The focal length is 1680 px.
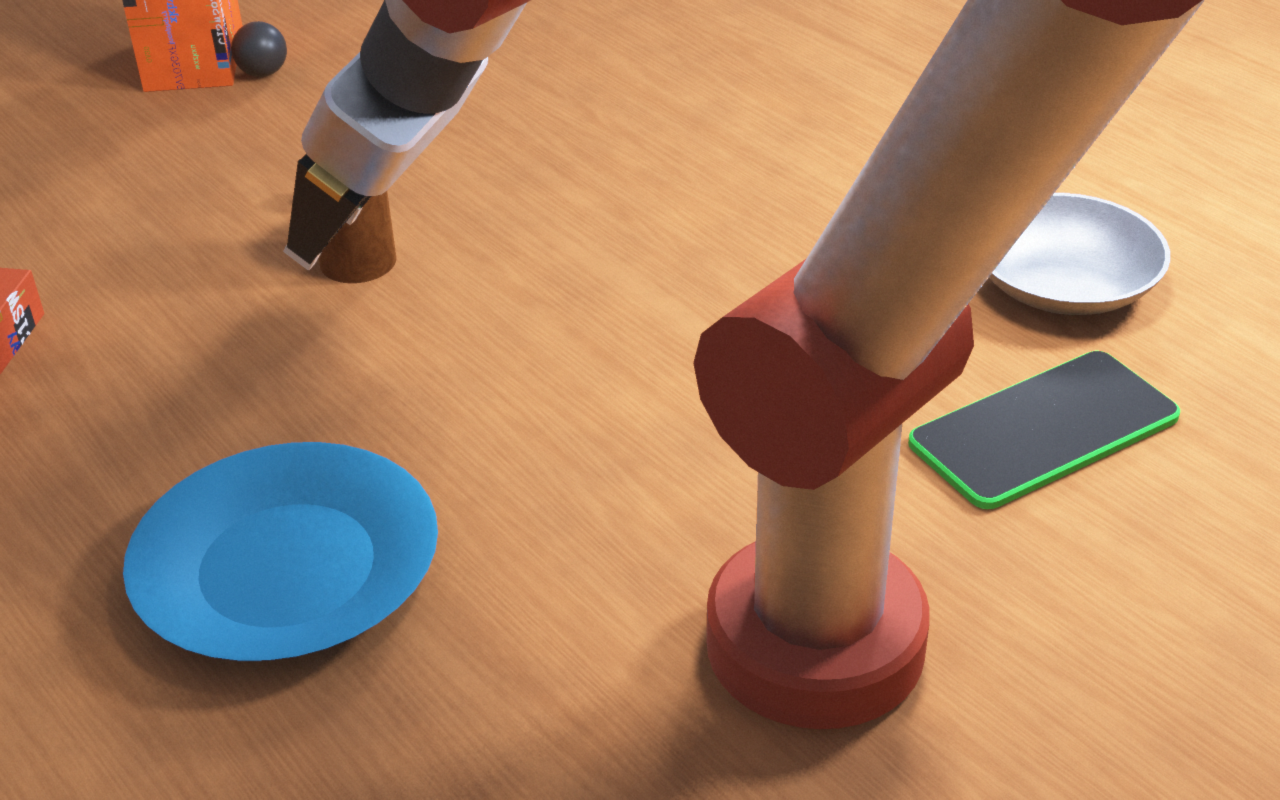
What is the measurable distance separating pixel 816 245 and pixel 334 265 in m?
0.495

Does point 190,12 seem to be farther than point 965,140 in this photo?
Yes

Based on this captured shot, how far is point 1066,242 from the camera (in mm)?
1112

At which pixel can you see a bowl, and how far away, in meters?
(1083, 257), 1.103 meters

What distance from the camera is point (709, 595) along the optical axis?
836 millimetres

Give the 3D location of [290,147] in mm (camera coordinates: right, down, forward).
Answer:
(-259, -187, 1242)

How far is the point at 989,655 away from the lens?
0.843 m

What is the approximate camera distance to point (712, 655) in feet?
2.718

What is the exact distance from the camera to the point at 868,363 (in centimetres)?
68.0

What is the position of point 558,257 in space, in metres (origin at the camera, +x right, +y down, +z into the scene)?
(-0.055, -0.095, 1.124)

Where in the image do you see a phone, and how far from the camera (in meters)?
[1042,428], 0.965 meters

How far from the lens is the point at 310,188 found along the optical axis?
894mm

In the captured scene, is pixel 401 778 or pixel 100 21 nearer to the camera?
pixel 401 778

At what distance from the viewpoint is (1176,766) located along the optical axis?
2.583ft

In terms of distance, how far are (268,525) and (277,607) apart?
64 millimetres

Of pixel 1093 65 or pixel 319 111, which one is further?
pixel 319 111

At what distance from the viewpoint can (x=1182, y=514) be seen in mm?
919

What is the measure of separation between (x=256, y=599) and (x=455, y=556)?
10.7cm

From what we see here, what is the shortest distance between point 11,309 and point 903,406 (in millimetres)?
608
